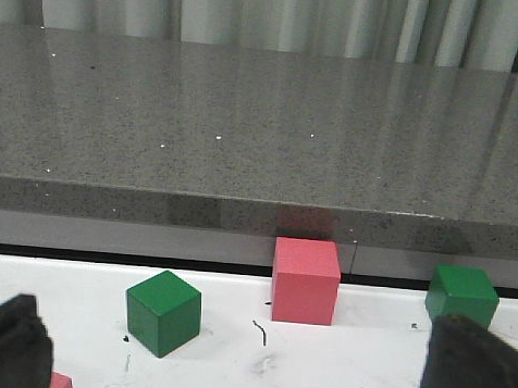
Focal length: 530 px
Determine whether the green cube at <163, 304> is narrower than 6.2 in. -> yes
What depth would a depth sensor at the camera report for the pink cube at <306, 263> (inches)? -> 19.8
How wide does the pink cube at <306, 263> measure (inches)? -> 2.4
